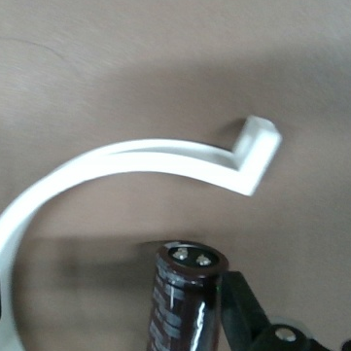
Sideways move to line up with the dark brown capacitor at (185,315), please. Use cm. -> 3.0 to the right
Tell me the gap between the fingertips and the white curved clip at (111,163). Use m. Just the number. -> 0.061
